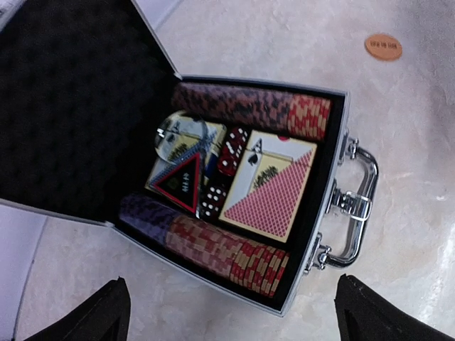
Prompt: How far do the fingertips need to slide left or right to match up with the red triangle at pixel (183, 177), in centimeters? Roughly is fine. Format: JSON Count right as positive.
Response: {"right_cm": -4}

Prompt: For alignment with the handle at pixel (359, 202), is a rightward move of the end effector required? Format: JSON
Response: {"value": true}

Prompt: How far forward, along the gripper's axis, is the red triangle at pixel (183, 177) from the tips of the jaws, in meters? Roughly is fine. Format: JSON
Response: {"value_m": 0.15}

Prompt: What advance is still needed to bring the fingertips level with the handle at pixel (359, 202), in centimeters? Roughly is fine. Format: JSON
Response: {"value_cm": 10}

